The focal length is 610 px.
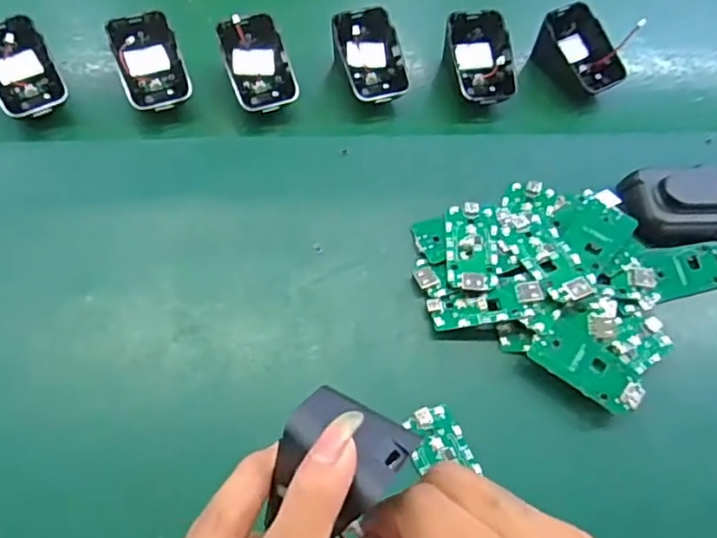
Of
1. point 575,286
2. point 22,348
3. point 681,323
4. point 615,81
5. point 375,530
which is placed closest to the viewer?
point 375,530

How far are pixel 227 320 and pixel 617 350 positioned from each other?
22.5 cm

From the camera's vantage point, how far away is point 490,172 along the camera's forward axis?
433 millimetres

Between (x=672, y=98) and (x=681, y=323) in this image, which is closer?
(x=681, y=323)

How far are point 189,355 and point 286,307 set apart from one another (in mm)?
62

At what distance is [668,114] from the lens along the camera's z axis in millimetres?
486

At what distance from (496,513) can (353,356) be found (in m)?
0.156

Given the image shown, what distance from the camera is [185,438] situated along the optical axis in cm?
32.5

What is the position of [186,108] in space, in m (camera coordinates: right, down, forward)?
(-0.124, -0.115, 0.428)

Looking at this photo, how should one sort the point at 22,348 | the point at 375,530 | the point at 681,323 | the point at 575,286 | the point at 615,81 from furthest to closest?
the point at 615,81, the point at 681,323, the point at 575,286, the point at 22,348, the point at 375,530

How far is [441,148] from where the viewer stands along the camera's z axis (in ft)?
1.455

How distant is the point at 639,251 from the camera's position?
1.283ft

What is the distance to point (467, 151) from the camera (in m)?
0.445

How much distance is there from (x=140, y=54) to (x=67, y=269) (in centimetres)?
16.6

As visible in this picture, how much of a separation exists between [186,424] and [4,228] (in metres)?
0.173

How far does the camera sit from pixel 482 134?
46.3cm

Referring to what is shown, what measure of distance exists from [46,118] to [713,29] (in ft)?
2.661

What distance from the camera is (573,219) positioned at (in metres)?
0.397

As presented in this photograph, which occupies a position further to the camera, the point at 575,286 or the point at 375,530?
the point at 575,286

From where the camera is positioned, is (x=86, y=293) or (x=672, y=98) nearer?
(x=86, y=293)

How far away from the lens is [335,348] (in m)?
0.353

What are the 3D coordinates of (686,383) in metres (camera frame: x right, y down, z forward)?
(0.195, 0.069, 0.385)

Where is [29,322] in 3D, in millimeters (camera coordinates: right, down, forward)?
(-186, 30, 331)
